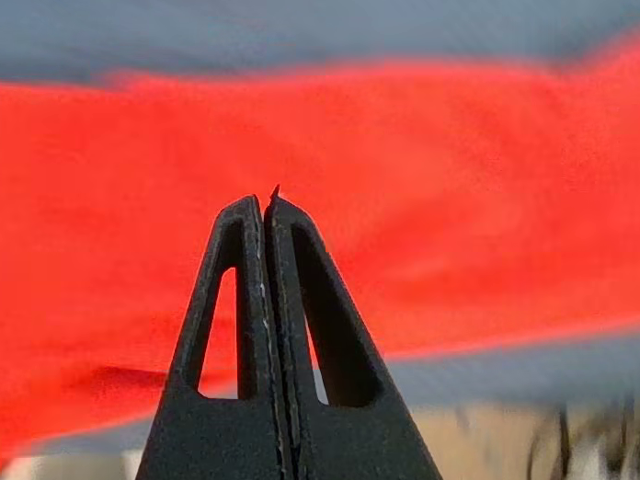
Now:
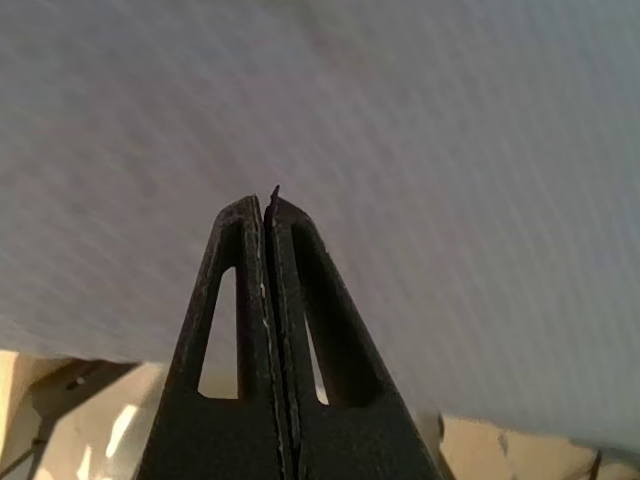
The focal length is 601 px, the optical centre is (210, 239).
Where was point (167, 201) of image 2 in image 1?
out of view
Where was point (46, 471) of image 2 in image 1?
out of view
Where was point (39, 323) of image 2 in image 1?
out of view
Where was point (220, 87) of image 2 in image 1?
out of view
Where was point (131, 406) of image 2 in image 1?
out of view
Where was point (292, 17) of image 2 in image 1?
out of view
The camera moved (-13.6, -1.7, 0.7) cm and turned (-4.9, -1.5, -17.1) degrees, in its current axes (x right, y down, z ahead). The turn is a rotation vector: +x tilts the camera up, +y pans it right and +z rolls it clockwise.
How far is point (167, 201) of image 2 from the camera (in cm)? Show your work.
In image 1: out of view, so can't triangulate
Depth ≈ 18.1 cm
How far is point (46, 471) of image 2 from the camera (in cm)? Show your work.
In image 1: out of view, so can't triangulate
Depth ≈ 52.9 cm
